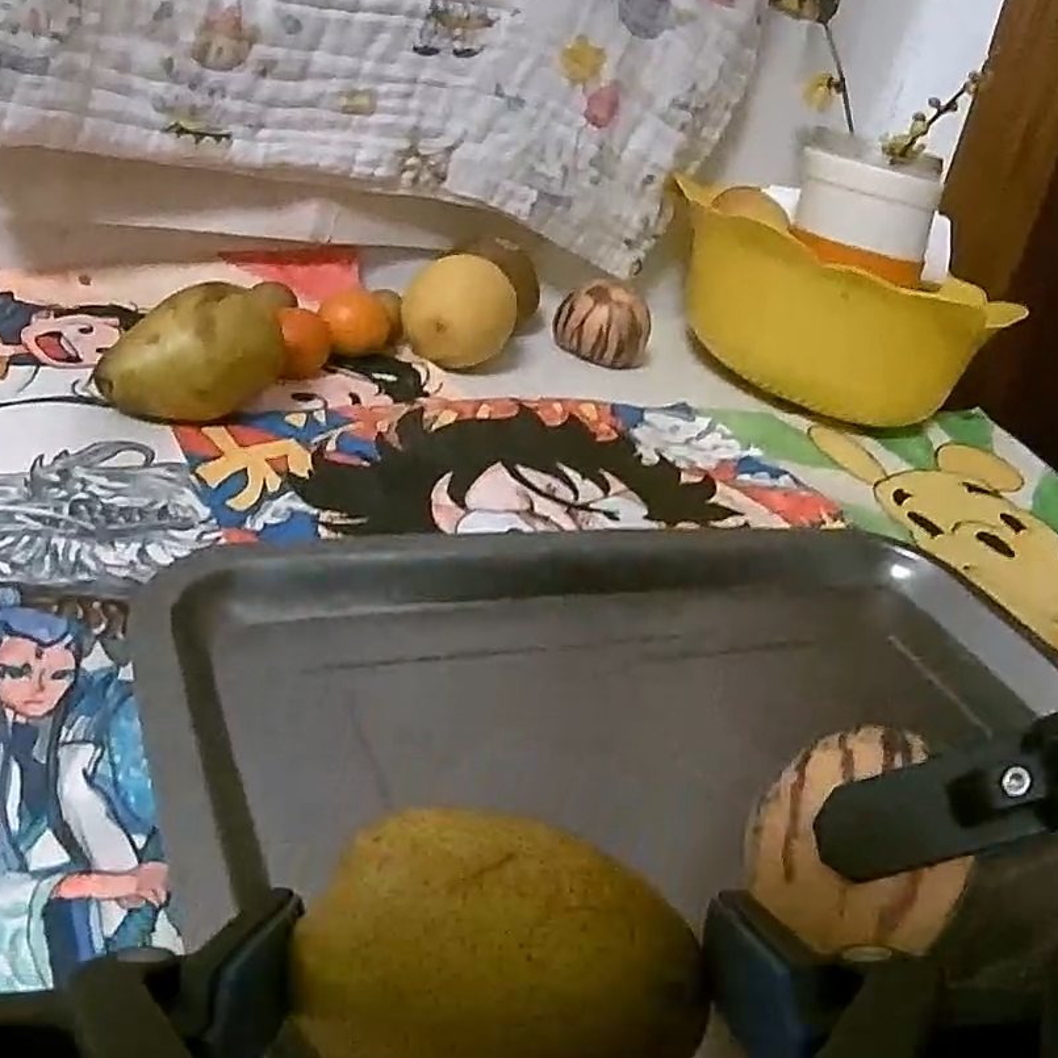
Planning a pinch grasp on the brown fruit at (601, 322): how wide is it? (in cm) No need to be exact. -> 5 centimeters
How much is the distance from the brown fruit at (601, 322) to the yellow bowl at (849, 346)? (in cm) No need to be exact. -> 14 centimeters
